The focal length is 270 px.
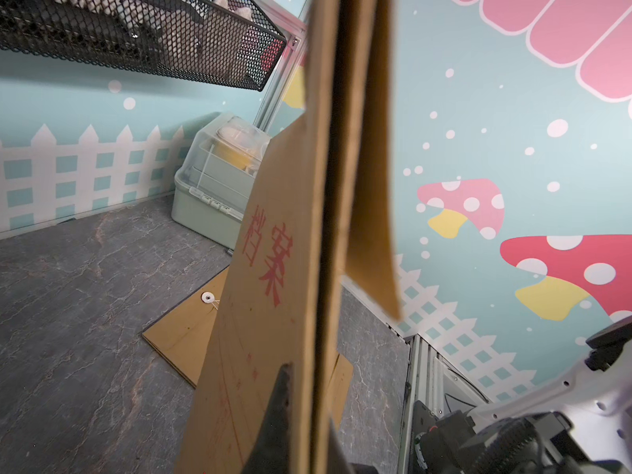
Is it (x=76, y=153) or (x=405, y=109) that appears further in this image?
(x=405, y=109)

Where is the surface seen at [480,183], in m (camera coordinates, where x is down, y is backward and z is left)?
(-0.116, -0.634, -0.372)

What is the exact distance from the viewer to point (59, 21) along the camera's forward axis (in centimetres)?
17.7

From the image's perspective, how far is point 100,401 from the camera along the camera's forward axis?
317 mm

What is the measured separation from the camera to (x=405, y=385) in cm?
64.9

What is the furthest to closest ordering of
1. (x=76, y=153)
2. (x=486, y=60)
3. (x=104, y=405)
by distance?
(x=486, y=60) → (x=76, y=153) → (x=104, y=405)

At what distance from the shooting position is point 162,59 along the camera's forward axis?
25.8 cm

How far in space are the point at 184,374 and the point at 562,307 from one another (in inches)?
31.57

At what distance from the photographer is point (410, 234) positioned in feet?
2.395

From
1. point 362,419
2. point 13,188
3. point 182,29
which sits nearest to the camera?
point 182,29

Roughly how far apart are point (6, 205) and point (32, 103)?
0.161 metres

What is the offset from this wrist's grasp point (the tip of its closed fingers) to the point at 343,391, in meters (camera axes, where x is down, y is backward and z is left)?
(0.234, -0.435, -0.057)

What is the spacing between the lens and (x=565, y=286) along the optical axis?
2.086ft

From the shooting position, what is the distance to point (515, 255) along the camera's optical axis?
652 millimetres

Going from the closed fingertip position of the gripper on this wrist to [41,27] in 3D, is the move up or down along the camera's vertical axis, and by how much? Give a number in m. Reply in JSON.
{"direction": "up", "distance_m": 0.187}

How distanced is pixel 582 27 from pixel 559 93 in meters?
0.099

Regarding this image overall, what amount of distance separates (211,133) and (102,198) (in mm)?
258

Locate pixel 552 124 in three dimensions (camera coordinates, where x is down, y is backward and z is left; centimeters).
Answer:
(-21.0, -55.6, -46.6)

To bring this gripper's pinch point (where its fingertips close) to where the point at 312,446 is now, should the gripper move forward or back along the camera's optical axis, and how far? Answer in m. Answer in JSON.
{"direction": "back", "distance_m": 0.034}

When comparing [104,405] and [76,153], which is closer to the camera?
[104,405]

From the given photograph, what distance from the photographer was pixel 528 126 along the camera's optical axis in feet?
1.868

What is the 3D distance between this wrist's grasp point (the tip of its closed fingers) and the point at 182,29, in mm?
318

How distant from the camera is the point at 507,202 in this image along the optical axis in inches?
24.60

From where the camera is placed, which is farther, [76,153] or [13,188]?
[76,153]

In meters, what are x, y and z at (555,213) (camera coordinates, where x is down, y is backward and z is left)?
(-0.048, -0.599, -0.503)

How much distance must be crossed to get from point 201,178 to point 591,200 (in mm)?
780

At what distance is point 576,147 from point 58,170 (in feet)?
3.102
